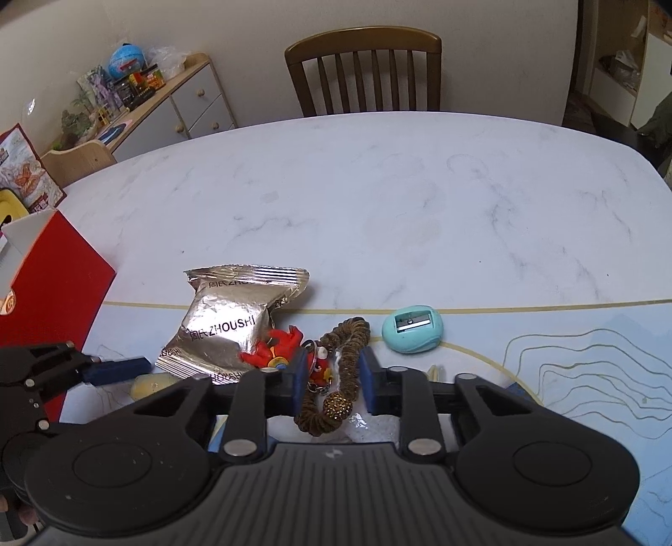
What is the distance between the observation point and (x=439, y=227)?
0.809ft

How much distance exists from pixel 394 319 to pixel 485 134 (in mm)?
275

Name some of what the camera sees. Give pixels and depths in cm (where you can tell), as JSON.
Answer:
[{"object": "brown coiled hair tie", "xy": [349, 336]}, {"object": "teal pencil sharpener", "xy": [414, 330], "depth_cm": 18.1}, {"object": "wooden chair", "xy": [363, 72], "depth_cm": 78.4}, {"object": "blue printed mat", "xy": [588, 357], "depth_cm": 16.0}, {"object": "red box", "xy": [51, 286]}, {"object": "red toy keychain", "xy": [273, 345], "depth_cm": 18.1}]

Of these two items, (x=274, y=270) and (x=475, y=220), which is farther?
(x=475, y=220)

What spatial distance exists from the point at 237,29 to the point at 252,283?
97.7cm

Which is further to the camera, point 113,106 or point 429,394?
point 113,106

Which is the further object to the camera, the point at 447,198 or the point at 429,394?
the point at 447,198

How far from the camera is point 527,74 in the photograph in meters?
0.730

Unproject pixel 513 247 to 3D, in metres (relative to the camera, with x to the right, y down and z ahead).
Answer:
(0.145, -0.027, 0.222)

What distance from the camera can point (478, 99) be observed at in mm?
856

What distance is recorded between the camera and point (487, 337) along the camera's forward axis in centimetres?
18.8

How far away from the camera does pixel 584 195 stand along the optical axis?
0.239 meters

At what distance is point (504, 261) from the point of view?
21.7 cm

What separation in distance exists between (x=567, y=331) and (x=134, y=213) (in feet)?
1.579

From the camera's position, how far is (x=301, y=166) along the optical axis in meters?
0.326

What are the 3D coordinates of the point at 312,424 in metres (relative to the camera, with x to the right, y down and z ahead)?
(-0.010, 0.072, 0.147)

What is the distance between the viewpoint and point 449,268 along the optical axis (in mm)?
223

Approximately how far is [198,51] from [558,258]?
1.135 meters
